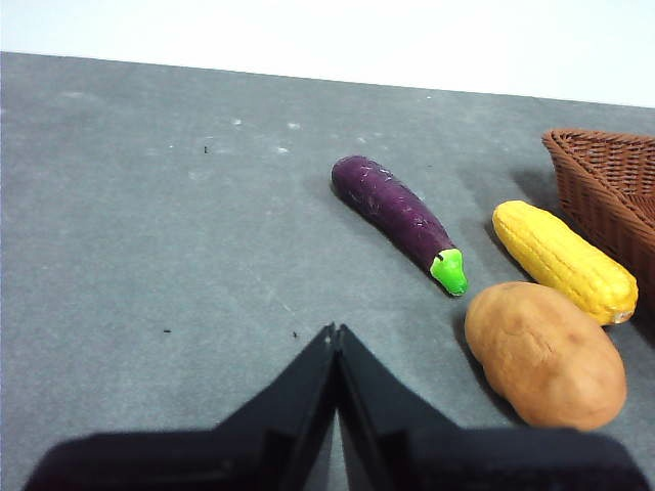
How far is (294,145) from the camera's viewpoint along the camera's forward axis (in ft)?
1.663

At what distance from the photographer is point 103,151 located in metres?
0.438

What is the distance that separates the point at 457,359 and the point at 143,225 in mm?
243

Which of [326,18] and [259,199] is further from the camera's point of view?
[326,18]

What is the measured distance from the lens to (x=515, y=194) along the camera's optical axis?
477mm

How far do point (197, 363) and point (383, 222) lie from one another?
182 mm

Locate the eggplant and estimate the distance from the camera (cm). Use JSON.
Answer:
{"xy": [396, 218], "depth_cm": 35.4}

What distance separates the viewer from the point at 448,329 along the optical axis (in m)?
0.299

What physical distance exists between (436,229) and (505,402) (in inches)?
5.11

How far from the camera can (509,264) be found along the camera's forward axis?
0.371 meters

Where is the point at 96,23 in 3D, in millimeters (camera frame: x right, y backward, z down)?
(-326, -638, -306)

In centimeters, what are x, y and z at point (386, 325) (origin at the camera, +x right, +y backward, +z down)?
(3.2, -29.5, 5.1)

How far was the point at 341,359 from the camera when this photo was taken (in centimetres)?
10.8

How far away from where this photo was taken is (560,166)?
1.373ft

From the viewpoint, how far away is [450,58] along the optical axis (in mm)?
738

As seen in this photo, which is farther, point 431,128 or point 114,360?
point 431,128

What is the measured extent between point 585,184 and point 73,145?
455mm

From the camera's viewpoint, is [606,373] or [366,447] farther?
[606,373]
